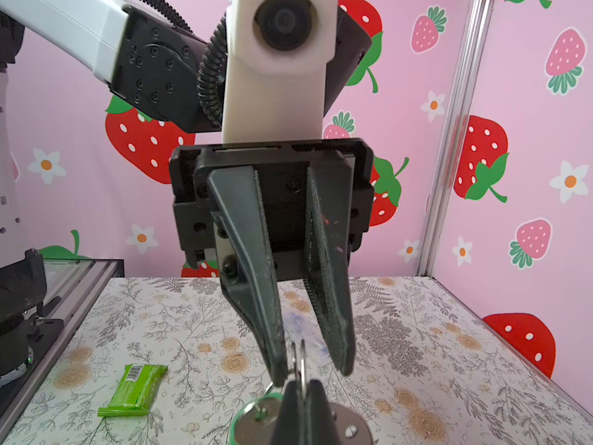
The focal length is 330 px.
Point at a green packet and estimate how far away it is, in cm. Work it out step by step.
Location: (139, 385)
Endpoints: (119, 382), (152, 403)
Size in the image = sqrt((152 - 119)^2 + (403 - 382)^2) = 39 px
Real size: about 4.9 cm
Distance from the camera = focal length * real size / size in the image = 330 * 4.9 / 39 = 41.5 cm
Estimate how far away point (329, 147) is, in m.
0.174
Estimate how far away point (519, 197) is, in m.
0.624
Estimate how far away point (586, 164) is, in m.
0.513
